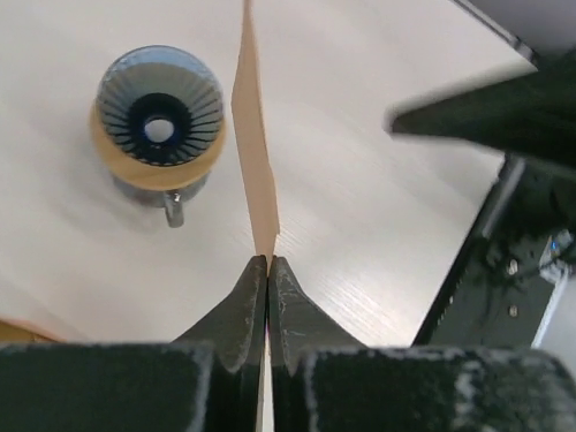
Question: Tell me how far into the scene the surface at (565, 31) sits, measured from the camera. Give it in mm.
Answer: 702mm

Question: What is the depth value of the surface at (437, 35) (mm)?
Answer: 649mm

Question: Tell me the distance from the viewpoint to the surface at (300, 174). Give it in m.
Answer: 0.539m

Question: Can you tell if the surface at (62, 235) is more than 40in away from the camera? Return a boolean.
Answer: false

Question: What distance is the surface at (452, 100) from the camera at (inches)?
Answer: 5.2in

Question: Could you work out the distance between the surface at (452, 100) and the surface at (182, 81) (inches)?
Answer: 11.5in

